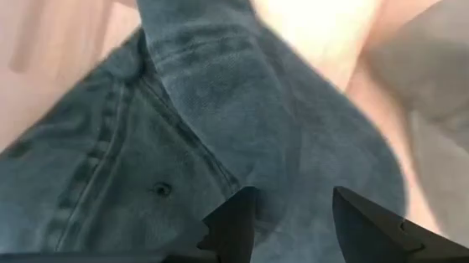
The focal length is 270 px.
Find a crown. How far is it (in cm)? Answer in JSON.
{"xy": [294, 201], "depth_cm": 14.0}
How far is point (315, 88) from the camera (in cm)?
15.0
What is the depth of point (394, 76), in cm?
16.8
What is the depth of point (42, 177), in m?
0.134
